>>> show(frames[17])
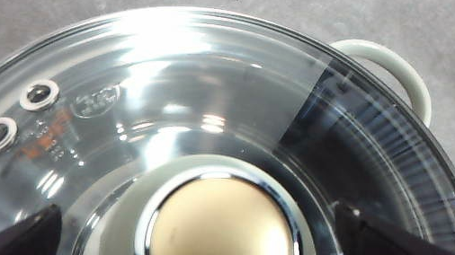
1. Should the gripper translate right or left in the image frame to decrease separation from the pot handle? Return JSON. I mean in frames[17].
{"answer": "right"}
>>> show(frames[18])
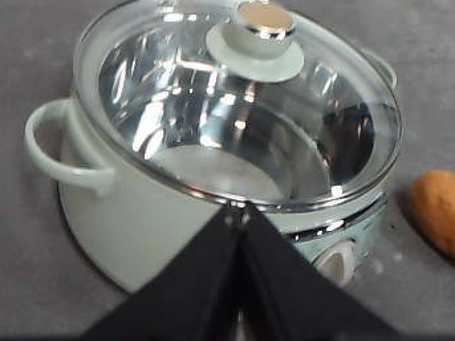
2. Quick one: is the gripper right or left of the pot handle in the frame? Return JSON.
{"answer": "right"}
